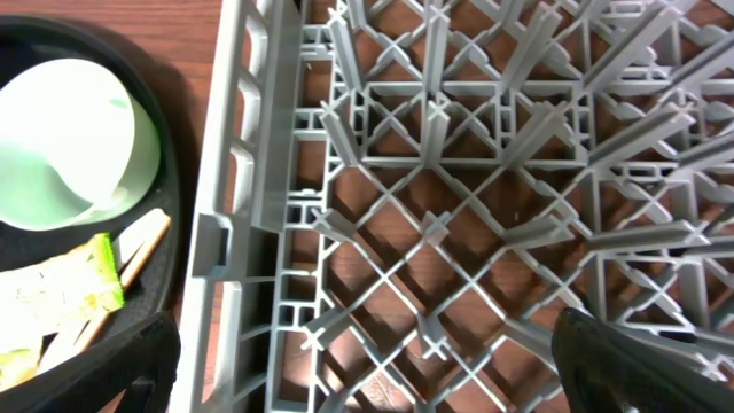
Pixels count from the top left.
Operator: Q: distance between the bowl at (x=69, y=142) and pixel (x=476, y=60), in millimetres? Number only.
Robot: 313
Operator: Which of the bowl at (x=69, y=142) and pixel (x=559, y=337) is at the greater distance from the camera?
Robot: bowl at (x=69, y=142)
Operator: Let me check the distance from pixel (x=271, y=180) to pixel (x=559, y=337). Measure in millimetres. Number only.
Robot: 182
